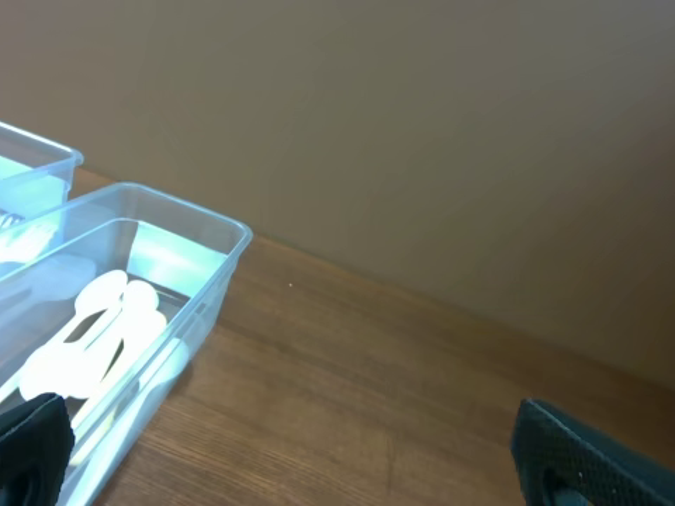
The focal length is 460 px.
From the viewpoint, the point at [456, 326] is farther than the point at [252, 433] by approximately 27 centimetres.
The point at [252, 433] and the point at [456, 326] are 35 centimetres apart.
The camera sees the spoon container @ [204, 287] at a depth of 29 centimetres.
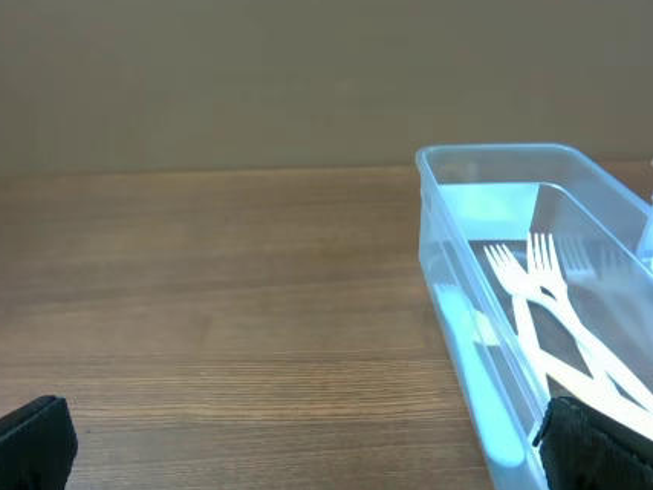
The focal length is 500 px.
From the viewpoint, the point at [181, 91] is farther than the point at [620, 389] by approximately 26 centimetres.
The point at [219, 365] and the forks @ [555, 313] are 25 centimetres apart.
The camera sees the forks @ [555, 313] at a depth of 38 centimetres.
